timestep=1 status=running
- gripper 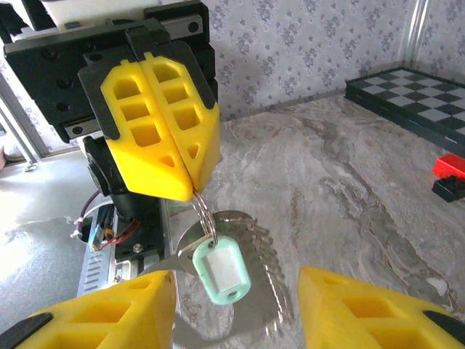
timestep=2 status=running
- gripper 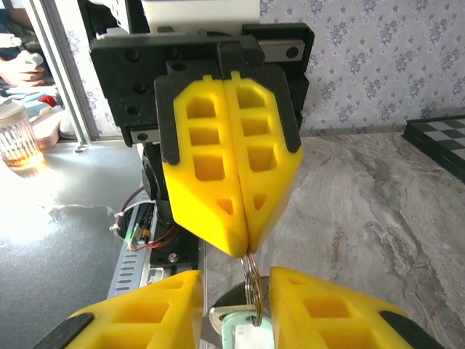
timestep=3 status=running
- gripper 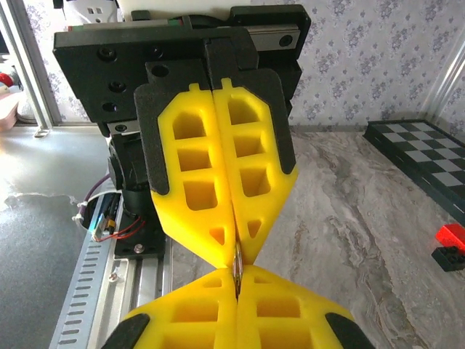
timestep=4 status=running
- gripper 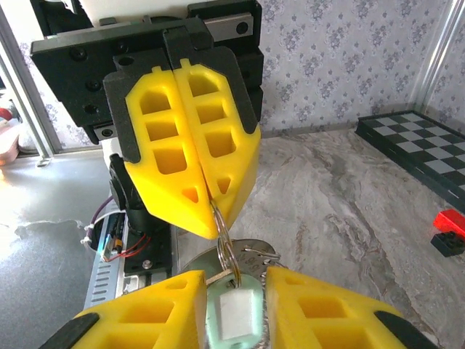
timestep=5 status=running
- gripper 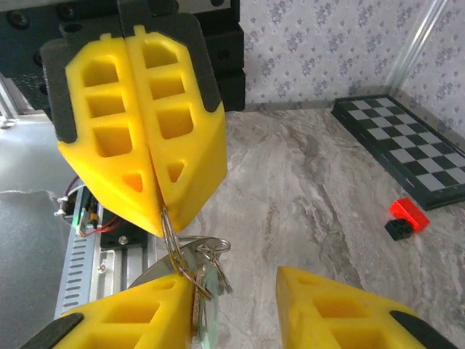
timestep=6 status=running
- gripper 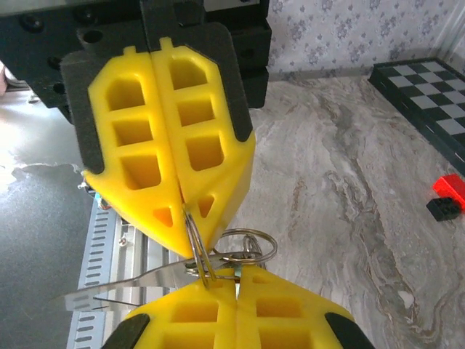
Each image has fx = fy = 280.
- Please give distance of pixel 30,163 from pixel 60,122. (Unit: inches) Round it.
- 4in
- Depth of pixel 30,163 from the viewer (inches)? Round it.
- 20in
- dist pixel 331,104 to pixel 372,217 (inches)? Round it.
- 12in
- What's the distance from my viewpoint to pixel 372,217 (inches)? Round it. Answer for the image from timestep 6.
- 18in
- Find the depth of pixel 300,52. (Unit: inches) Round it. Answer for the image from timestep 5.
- 29in
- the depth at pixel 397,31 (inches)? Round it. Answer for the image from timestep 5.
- 29in
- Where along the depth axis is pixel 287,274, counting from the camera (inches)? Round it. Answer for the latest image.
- 15in
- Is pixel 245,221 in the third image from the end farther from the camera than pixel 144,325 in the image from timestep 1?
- Yep
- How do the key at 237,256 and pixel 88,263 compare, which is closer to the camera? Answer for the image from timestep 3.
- The key at 237,256
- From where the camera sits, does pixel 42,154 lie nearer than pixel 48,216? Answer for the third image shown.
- Nope
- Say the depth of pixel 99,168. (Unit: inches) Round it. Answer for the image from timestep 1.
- 15in
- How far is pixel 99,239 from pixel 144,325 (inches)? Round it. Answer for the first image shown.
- 16in
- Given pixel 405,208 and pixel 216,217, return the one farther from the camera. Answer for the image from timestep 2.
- Pixel 405,208
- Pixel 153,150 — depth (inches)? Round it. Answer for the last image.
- 3in
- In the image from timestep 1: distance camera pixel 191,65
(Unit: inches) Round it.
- 5in
